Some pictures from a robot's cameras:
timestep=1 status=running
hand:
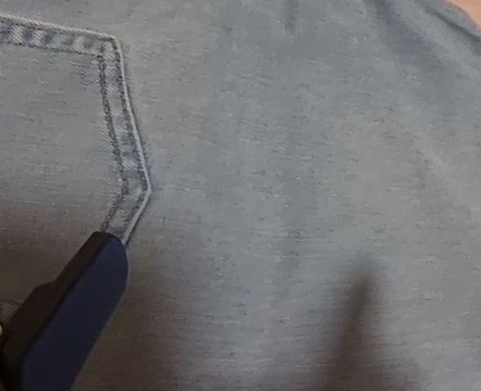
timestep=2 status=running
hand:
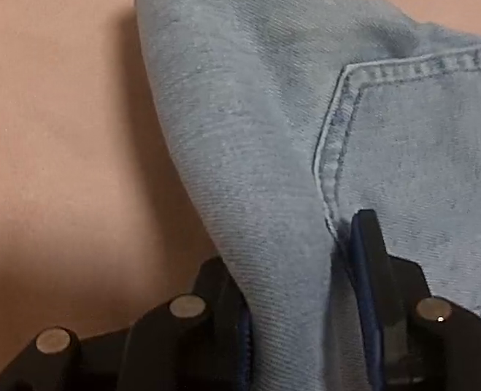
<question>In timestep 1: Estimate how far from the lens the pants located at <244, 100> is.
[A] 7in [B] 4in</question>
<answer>[A] 7in</answer>
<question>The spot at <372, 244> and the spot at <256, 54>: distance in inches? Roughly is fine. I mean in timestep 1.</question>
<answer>4in</answer>
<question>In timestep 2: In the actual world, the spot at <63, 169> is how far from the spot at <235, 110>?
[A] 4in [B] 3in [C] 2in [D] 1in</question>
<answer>[B] 3in</answer>
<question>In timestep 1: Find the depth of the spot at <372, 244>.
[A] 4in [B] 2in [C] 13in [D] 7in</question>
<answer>[D] 7in</answer>
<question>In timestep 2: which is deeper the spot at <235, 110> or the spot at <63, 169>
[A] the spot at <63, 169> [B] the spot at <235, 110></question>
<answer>[A] the spot at <63, 169></answer>
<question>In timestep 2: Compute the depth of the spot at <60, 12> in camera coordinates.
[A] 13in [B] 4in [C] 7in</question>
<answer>[C] 7in</answer>
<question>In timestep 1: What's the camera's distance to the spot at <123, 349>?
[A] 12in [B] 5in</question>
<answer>[B] 5in</answer>
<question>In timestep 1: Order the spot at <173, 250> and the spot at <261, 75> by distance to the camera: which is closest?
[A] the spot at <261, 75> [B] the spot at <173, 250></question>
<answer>[B] the spot at <173, 250></answer>
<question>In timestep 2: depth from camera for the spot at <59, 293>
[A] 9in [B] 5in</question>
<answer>[B] 5in</answer>
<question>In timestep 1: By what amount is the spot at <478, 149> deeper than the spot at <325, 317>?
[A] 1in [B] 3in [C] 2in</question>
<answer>[C] 2in</answer>
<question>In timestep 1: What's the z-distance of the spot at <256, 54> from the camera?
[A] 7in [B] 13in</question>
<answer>[A] 7in</answer>
